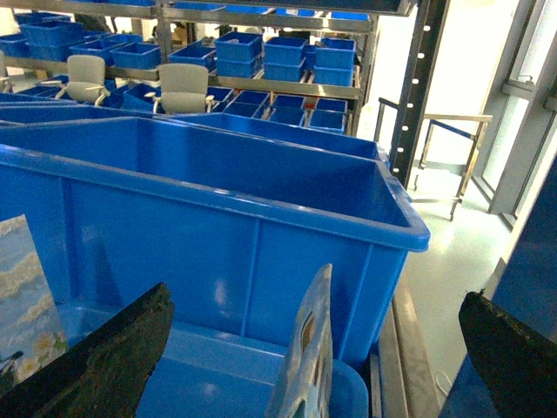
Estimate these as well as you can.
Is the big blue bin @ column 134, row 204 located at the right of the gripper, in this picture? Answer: no
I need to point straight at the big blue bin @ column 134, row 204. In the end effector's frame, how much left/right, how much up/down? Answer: 150 millimetres to the left and 80 millimetres down
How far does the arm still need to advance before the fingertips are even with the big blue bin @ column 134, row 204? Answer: around 204 millimetres
